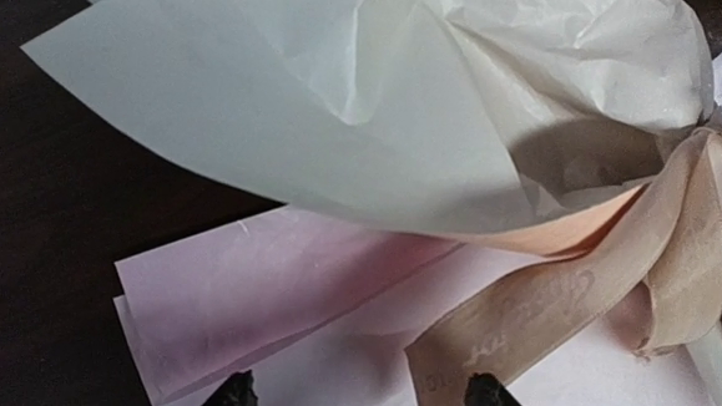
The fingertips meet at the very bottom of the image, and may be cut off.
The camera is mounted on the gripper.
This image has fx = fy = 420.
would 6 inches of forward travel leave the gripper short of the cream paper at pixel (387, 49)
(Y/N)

N

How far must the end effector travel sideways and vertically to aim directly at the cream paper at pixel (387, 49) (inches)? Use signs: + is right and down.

[+0.3, -2.8]

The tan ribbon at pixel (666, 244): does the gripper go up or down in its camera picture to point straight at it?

up

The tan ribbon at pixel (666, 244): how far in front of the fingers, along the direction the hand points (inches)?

0.8

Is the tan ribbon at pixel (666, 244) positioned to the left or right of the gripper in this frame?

right

